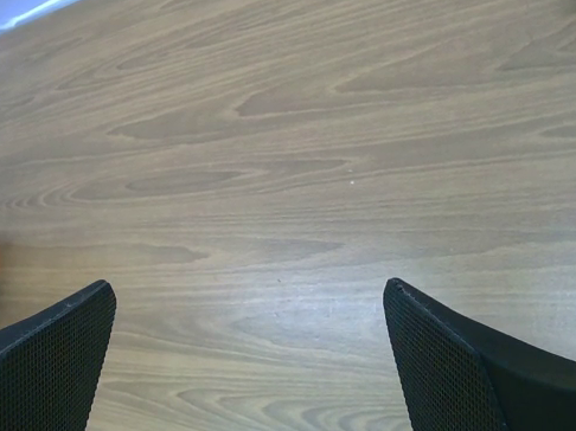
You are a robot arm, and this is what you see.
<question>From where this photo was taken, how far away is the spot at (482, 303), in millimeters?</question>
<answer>322 mm.</answer>
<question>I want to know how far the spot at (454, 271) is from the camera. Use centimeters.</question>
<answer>Looks like 33.6 cm.</answer>
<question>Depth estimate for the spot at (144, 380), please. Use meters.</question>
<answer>Its depth is about 0.436 m.</answer>
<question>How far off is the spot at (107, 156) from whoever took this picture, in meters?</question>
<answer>Depth: 0.552 m.</answer>
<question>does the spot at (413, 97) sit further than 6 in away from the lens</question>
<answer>Yes</answer>
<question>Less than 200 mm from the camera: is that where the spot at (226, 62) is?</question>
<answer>No</answer>
